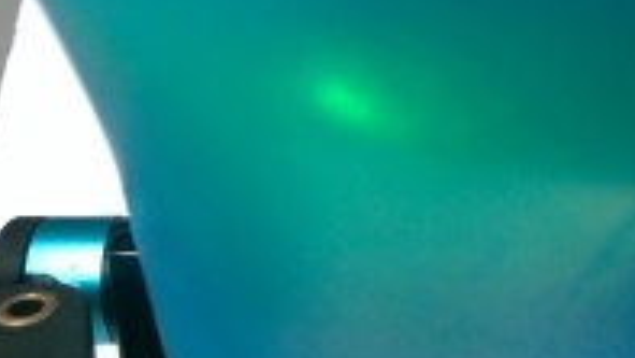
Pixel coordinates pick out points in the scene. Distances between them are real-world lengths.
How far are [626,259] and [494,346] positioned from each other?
13 mm

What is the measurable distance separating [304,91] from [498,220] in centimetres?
1.6

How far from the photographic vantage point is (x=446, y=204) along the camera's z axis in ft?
0.158

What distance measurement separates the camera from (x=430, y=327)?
5.6 centimetres

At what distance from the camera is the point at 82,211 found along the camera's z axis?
0.257 m

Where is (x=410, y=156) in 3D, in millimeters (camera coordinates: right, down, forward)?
(6, -2, 46)

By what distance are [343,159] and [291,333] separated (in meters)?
0.020

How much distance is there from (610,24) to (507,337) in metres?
0.026

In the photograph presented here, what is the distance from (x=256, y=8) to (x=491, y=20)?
14 millimetres

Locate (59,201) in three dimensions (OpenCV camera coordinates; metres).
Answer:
(-0.095, 0.008, 0.259)

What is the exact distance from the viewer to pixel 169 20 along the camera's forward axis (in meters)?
0.045

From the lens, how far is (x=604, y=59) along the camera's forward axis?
0.043 meters

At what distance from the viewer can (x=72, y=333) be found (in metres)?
0.072

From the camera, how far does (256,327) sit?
0.062m

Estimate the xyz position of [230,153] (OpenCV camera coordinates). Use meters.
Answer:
(-0.006, -0.002, 0.050)

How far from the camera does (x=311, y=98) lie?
0.045m

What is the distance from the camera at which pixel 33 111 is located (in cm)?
28.5
